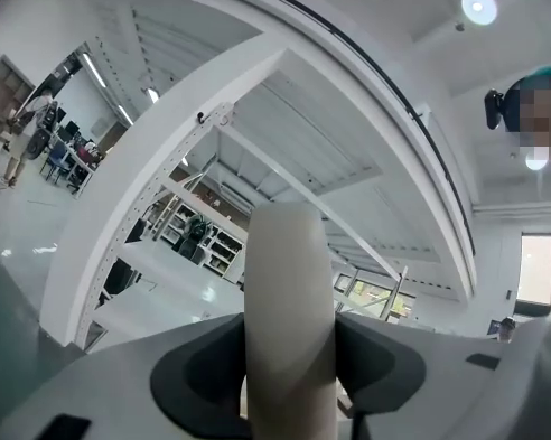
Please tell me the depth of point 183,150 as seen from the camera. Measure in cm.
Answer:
83.5 cm.
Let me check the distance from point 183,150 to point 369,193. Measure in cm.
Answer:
226.6 cm.
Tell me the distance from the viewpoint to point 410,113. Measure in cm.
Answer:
172.3 cm.
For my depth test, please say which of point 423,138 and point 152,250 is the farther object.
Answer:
Point 423,138.
